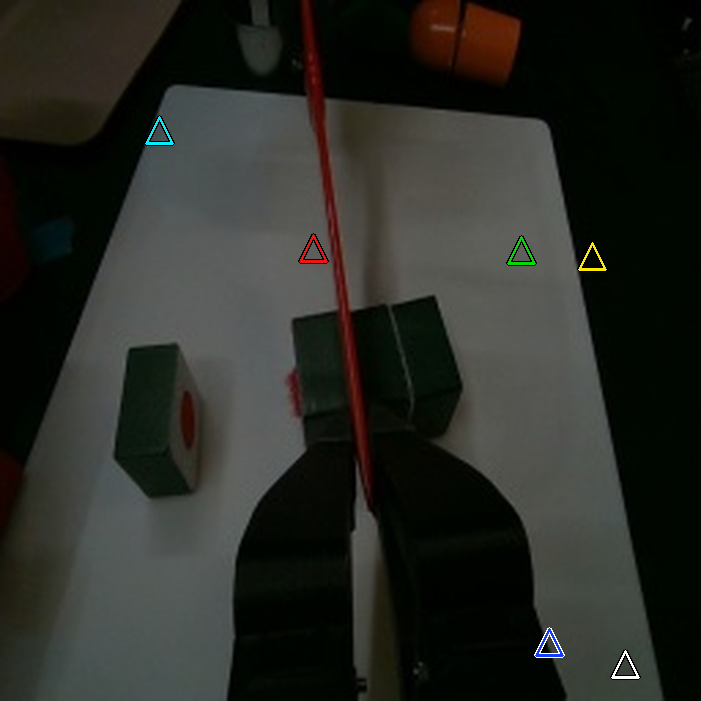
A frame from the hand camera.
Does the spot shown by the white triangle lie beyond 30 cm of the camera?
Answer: No.
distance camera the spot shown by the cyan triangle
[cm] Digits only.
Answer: 25.3
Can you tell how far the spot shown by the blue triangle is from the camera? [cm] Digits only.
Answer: 14.6
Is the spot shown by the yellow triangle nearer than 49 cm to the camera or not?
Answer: Yes.
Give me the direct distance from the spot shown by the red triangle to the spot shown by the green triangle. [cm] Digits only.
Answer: 10.6
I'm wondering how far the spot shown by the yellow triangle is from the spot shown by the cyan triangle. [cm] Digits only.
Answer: 25.0
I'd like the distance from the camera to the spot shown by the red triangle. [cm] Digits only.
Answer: 21.7
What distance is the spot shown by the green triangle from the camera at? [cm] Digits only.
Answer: 21.5
